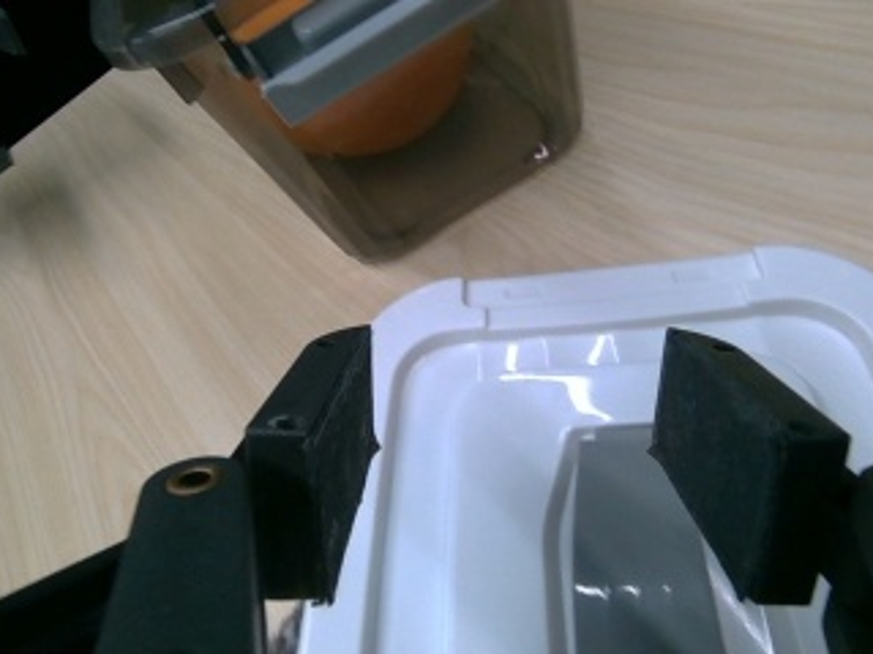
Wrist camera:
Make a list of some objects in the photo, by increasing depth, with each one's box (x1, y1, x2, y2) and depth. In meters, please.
- gray plastic object: [573, 425, 726, 654]; 0.141 m
- gray plastic object: [93, 0, 494, 125]; 0.159 m
- orange ball: [270, 25, 475, 155]; 0.208 m
- clear plastic container: [93, 0, 581, 262]; 0.211 m

